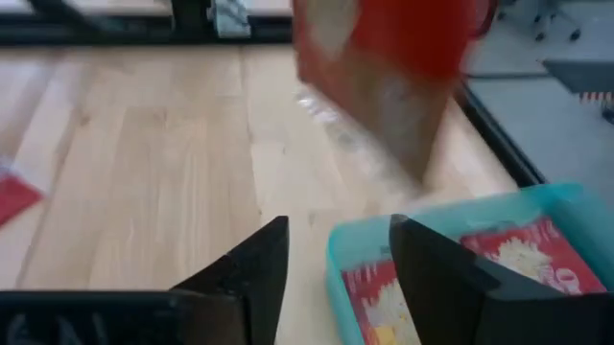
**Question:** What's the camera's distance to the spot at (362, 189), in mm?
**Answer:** 329 millimeters

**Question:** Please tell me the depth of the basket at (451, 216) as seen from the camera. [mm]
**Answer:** 270 millimeters

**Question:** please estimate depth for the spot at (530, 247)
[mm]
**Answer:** 276 millimeters

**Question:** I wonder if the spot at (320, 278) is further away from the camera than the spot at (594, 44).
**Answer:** nope

